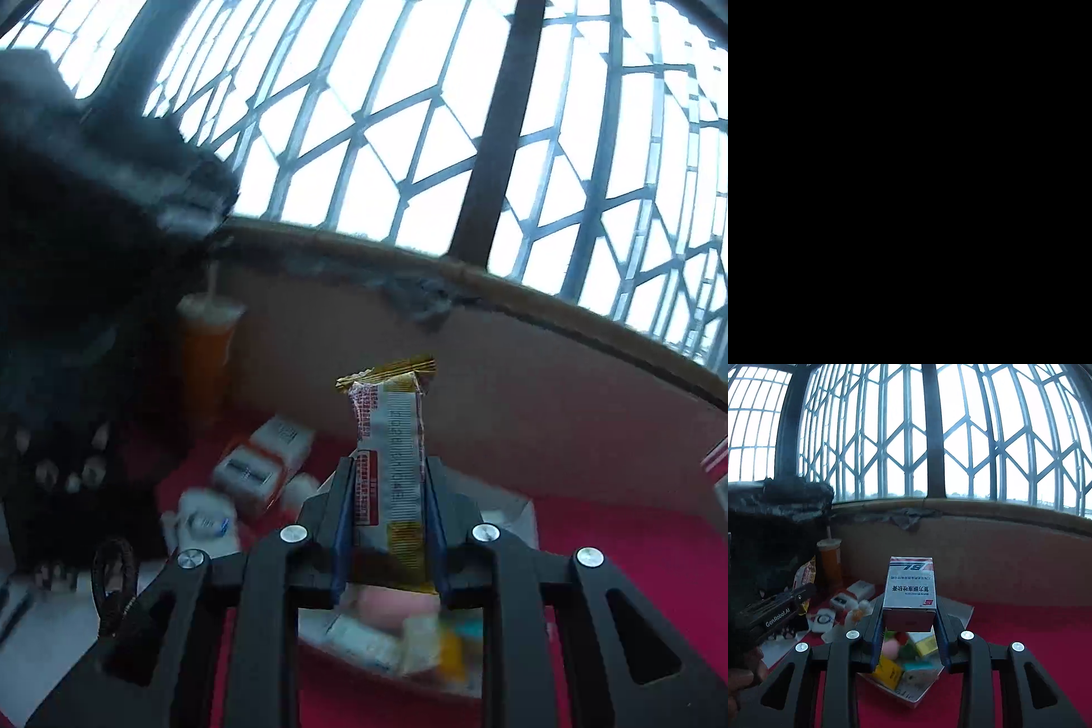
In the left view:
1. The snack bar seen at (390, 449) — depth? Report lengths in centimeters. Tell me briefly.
The depth of the snack bar seen at (390, 449) is 10.7cm.
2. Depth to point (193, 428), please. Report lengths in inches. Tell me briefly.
The range from the camera to point (193, 428) is 17.5in.
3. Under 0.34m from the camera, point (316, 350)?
no
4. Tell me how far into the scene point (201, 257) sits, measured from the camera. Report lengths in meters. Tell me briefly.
Point (201, 257) is at a depth of 0.435m.
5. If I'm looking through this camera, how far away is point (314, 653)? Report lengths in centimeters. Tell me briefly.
From the lens, point (314, 653) is about 20.4cm away.
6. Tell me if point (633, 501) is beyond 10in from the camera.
yes
